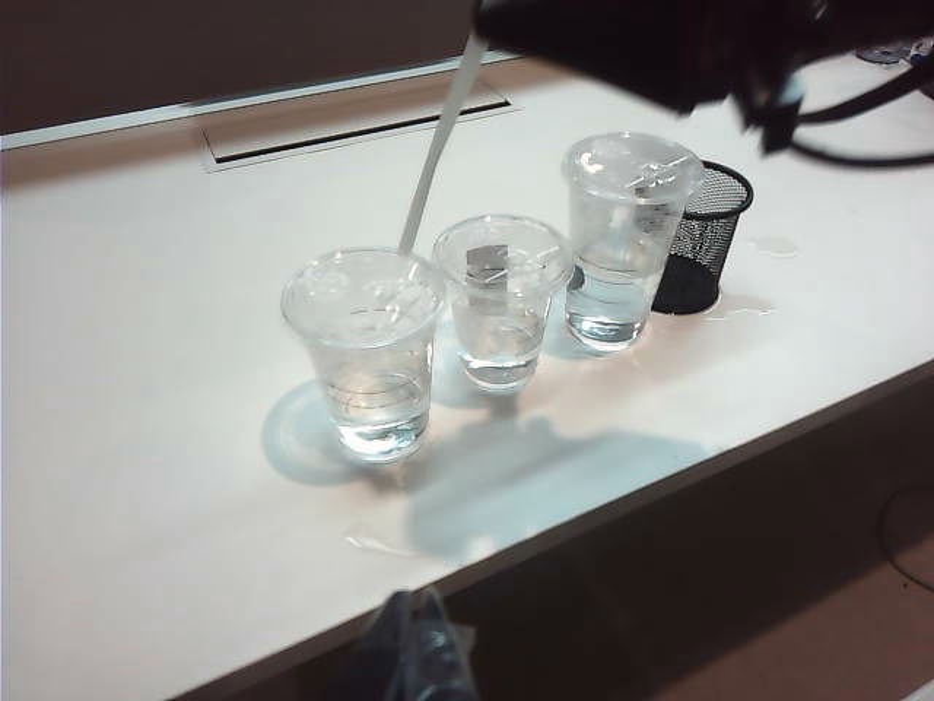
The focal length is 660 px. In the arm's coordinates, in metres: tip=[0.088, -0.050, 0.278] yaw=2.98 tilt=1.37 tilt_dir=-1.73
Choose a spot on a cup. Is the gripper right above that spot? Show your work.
Cup: at (361, 305)
Where the gripper would land: below the image
Error right in the image ≈ -0.065 m
Error up in the image ≈ 0.261 m
Image right, in the arm's axes = (cos(yaw), sin(yaw)) = (cos(2.98), sin(2.98)) = (-0.987, 0.161)
Image up, in the arm's axes = (-sin(yaw), cos(yaw)) = (-0.161, -0.987)
Move = error right · image right + error up · image up = -0.065 · (-0.987, 0.161) + 0.261 · (-0.161, -0.987) = (0.022, -0.268) m
Goal = tip + move = (0.088, -0.050) + (0.022, -0.268) = (0.110, -0.318) m
Distance to move = √(0.022² + (-0.268)²) = 0.269 m
Lined up (within 0.02 m)? 0.269 ≥ 0.02, so no
